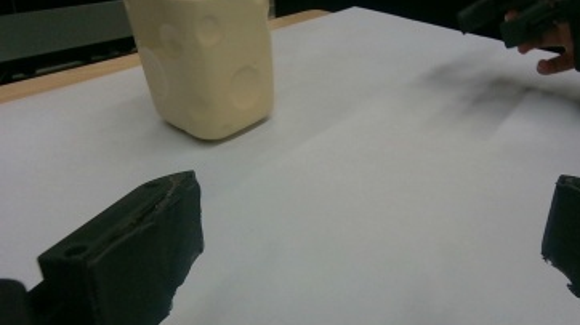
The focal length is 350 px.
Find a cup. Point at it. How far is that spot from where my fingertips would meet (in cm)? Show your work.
Where the fingertips would meet: at (370, 179), depth ≈ 11.2 cm
Cup: at (201, 32), depth ≈ 22.7 cm
Ahead = object depth - fingertip depth = 22.7 - 11.2 = 11.5 cm
Right of the fingertips ≈ -10.1 cm
Down from the fingertips ≈ -9.4 cm
Distance = √(ahead² + right² + down²) = √(11.5² + (-10.1)² + (-9.4)²) = 18.0 cm
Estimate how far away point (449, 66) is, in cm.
45.6
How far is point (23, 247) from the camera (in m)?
0.193
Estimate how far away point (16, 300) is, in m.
0.049
